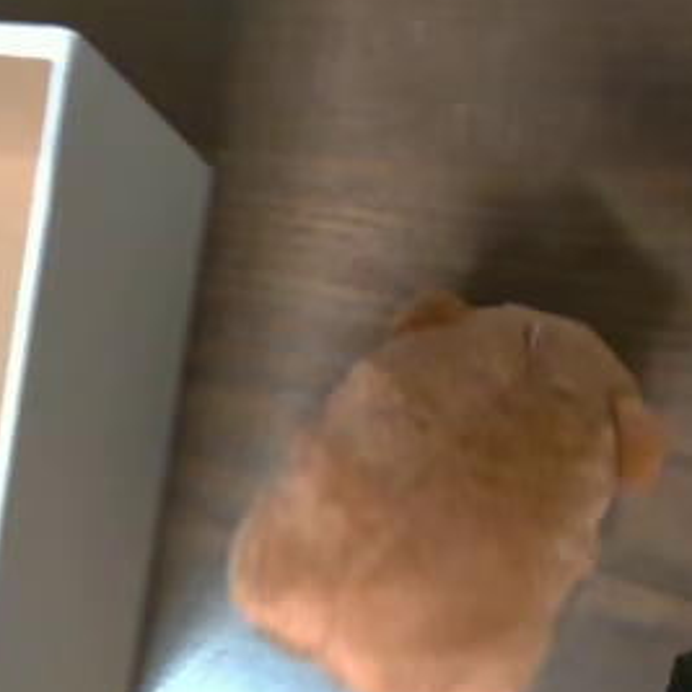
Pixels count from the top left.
The width of the brown plush toy is 6.8 cm.
The longest measurement of the brown plush toy is around 9.8 cm.
